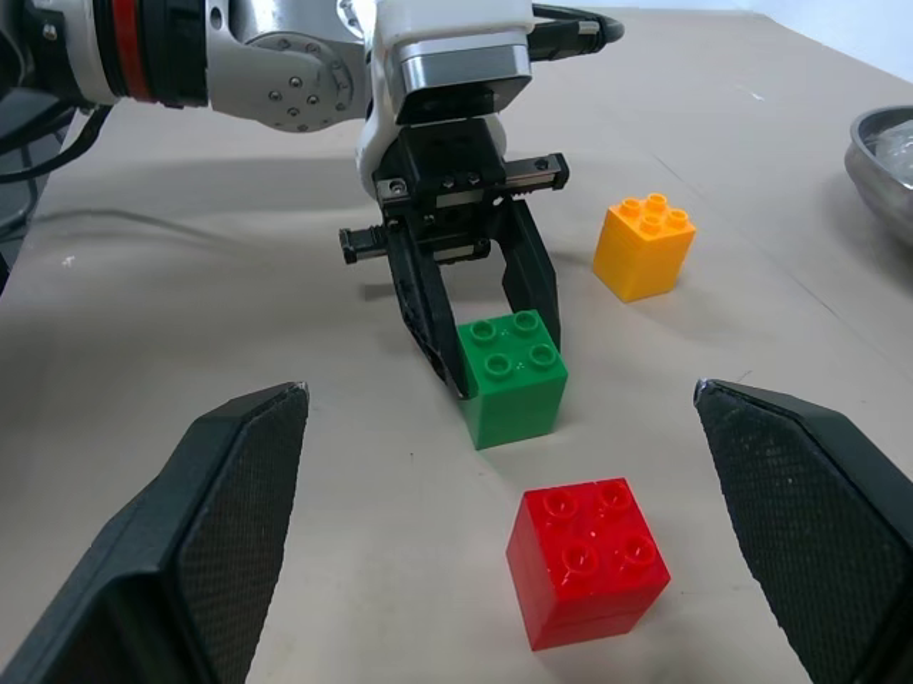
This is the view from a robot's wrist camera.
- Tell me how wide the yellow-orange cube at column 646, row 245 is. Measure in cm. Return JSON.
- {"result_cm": 4.1}
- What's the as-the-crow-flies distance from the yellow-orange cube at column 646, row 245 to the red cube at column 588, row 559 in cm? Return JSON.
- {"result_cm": 15.6}
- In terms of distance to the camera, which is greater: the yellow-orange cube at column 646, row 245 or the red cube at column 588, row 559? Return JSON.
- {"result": "yellow-orange cube"}
